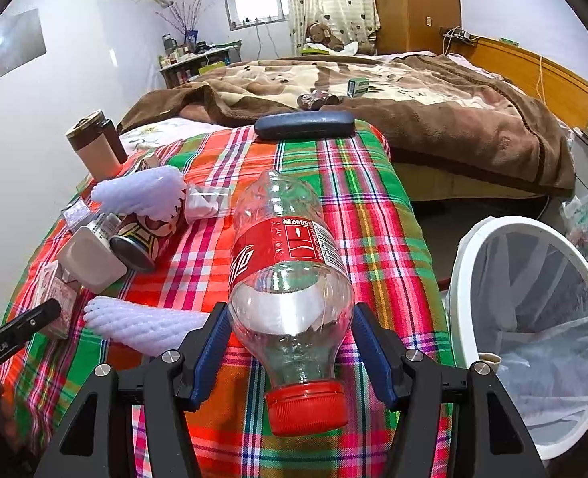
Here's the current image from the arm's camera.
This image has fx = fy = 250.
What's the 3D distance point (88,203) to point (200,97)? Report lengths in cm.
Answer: 59.3 cm
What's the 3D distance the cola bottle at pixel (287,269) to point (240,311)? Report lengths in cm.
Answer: 2.7 cm
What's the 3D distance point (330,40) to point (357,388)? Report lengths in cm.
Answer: 263.2 cm
